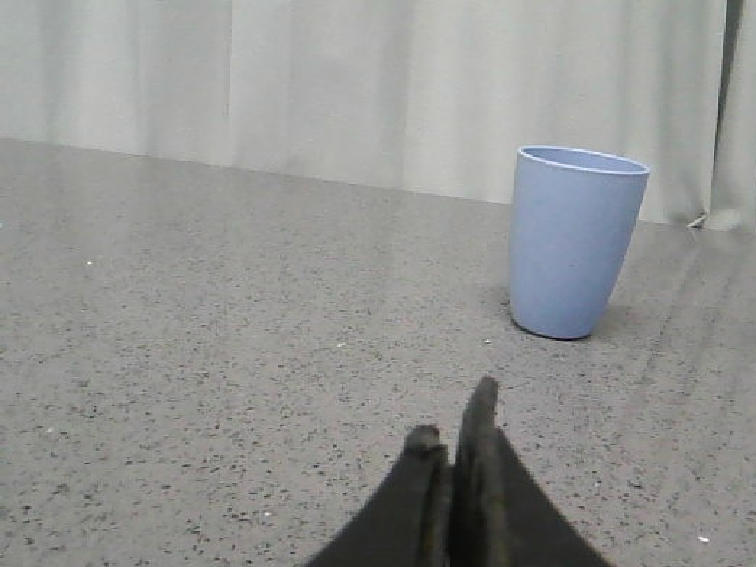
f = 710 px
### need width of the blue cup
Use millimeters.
68 millimeters.

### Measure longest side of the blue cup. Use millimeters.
121 millimeters.

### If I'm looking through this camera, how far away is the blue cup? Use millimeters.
391 millimeters.

